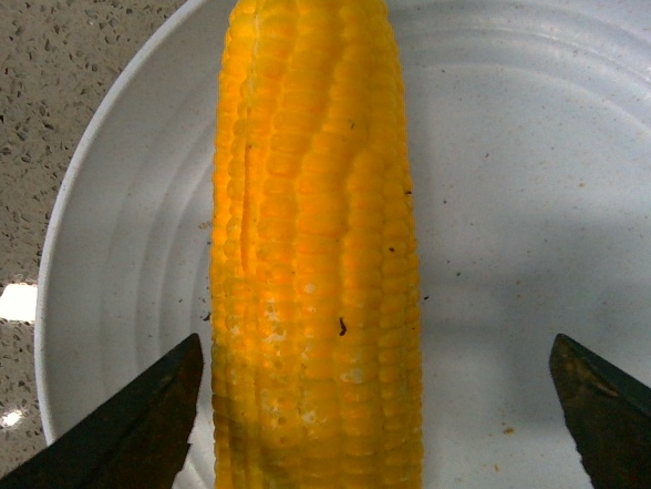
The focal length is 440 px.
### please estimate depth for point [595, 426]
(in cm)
about 8.2 cm

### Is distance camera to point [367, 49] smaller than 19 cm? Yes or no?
yes

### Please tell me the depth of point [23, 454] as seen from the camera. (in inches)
about 5.8 in

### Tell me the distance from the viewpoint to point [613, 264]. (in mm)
about 121 mm

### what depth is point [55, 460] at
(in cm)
about 6.3 cm

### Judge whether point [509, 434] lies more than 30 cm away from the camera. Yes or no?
no

